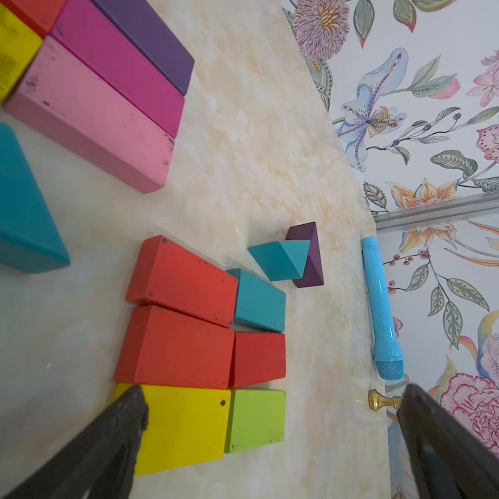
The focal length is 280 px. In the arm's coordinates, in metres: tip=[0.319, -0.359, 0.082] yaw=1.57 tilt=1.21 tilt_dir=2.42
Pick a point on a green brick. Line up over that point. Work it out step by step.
Green brick: pixel (256, 419)
Going straight down, the gripper lands at: (162, 388)
Offset right in the image ≈ 0.072 m
Offset up in the image ≈ -0.025 m
Image right, in the arm's axes = (cos(yaw), sin(yaw)) = (cos(1.57), sin(1.57)) = (0.001, 1.000)
Image up, in the arm's axes = (-sin(yaw), cos(yaw)) = (-1.000, 0.001)
Move = offset right · image right + offset up · image up = 0.072 · (0.001, 1.000) + (-0.025) · (-1.000, 0.001) = (0.025, 0.072) m
Goal = tip + move = (0.319, -0.359) + (0.025, 0.072) = (0.344, -0.287) m
Length of the move = √(0.025² + 0.072²) = 0.076 m
Lined up already (within 0.02 m)? 0.076 ≥ 0.02, so no
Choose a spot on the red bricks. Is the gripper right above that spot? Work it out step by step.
Red bricks: pixel (178, 341)
Going straight down, the gripper lands at: (162, 388)
Offset right in the image ≈ 0.006 m
Offset up in the image ≈ 0.019 m
Image right, in the arm's axes = (cos(yaw), sin(yaw)) = (cos(1.57), sin(1.57)) = (0.001, 1.000)
Image up, in the arm's axes = (-sin(yaw), cos(yaw)) = (-1.000, 0.001)
Move = offset right · image right + offset up · image up = 0.006 · (0.001, 1.000) + 0.019 · (-1.000, 0.001) = (-0.019, 0.006) m
Goal = tip + move = (0.319, -0.359) + (-0.019, 0.006) = (0.300, -0.353) m
Length of the move = √((-0.019)² + 0.006²) = 0.01992 m
Lined up (within 0.02 m)? 0.01992 < 0.02, so yes
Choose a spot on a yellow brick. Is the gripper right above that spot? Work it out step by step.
Yellow brick: pixel (186, 427)
Going straight down, the gripper lands at: (162, 388)
Offset right in the image ≈ 0.015 m
Offset up in the image ≈ -0.017 m
Image right, in the arm's axes = (cos(yaw), sin(yaw)) = (cos(1.57), sin(1.57)) = (0.001, 1.000)
Image up, in the arm's axes = (-sin(yaw), cos(yaw)) = (-1.000, 0.001)
Move = offset right · image right + offset up · image up = 0.015 · (0.001, 1.000) + (-0.017) · (-1.000, 0.001) = (0.017, 0.015) m
Goal = tip + move = (0.319, -0.359) + (0.017, 0.015) = (0.336, -0.344) m
Length of the move = √(0.017² + 0.015²) = 0.023 m
Lined up (within 0.02 m)? 0.023 ≥ 0.02, so no
